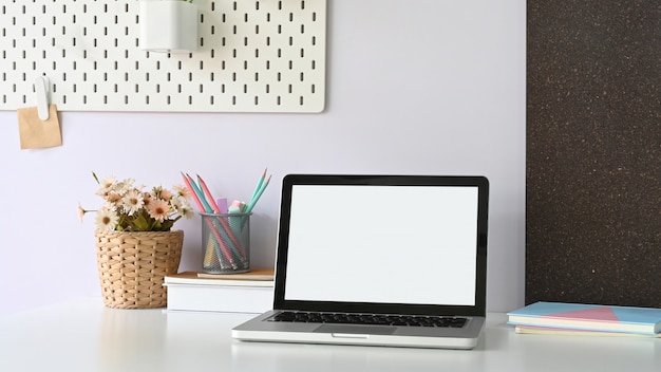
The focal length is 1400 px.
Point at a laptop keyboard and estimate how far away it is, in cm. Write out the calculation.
Pixel: (369, 319)
Edge pixels: (269, 319), (466, 321)
Apparent size = √((466 - 269)² + (321 - 319)²) = 197 px
Actual size ≈ 27.2 cm
Distance from the camera = focal length × actual size / apparent size = 1400 × 27.2 / 197 = 193.3 cm
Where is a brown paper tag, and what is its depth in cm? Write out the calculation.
Pixel: (38, 128)
Edge pixels: (18, 119), (61, 138)
Apparent size = √((61 - 18)² + (138 - 119)²) = 47 px
Actual size ≈ 7.7 cm
Distance from the camera = focal length × actual size / apparent size = 1400 × 7.7 / 47 = 229.4 cm
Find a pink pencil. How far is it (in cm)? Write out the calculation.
Pixel: (208, 221)
Edge pixels: (182, 172), (234, 266)
Apparent size = √((234 - 182)² + (266 - 172)²) = 107 px
Actual size ≈ 16.3 cm
Distance from the camera = focal length × actual size / apparent size = 1400 × 16.3 / 107 = 213.3 cm
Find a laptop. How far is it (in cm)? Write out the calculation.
Pixel: (378, 261)
Edge pixels: (232, 329), (486, 244)
Apparent size = √((486 - 232)² + (329 - 244)²) = 268 px
Actual size ≈ 38.3 cm
Distance from the camera = focal length × actual size / apparent size = 1400 × 38.3 / 268 = 200.1 cm
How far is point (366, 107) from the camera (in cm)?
217.2
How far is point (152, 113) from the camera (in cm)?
225.0
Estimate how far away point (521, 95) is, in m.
2.124
